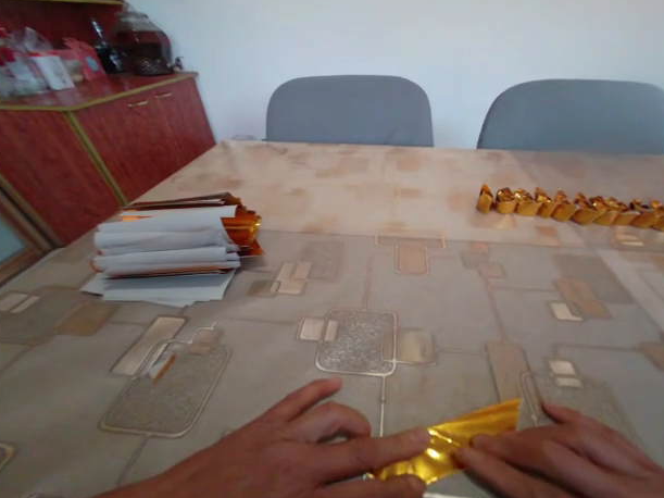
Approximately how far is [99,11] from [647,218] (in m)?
2.069

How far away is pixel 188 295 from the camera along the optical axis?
375 millimetres

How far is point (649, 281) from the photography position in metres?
0.361

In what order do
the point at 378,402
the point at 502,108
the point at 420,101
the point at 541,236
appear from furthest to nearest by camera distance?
the point at 420,101 → the point at 502,108 → the point at 541,236 → the point at 378,402

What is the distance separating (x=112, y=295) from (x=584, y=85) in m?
0.965

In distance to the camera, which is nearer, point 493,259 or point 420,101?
point 493,259

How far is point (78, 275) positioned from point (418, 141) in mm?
741

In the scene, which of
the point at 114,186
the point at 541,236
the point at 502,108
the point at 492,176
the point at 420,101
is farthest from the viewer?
the point at 114,186

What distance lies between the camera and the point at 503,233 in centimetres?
44.4

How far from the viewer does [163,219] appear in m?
0.357

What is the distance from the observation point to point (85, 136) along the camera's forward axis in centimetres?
108.6

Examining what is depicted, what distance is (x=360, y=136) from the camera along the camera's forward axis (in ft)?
2.589

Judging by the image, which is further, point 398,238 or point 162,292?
point 398,238

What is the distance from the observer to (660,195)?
0.503 meters

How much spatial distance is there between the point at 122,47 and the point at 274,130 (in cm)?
121.5

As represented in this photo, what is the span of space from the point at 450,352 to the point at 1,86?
4.971ft

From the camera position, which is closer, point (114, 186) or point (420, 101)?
point (420, 101)

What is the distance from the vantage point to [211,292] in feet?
1.237

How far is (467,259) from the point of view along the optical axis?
1.324ft

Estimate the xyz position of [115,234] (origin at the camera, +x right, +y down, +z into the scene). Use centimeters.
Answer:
(-21.1, -2.2, 35.4)

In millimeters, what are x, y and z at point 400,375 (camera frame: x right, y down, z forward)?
(56, 131, 295)

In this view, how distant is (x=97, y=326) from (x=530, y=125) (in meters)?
0.864

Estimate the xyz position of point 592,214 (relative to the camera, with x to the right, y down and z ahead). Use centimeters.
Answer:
(35.9, -6.2, 44.0)
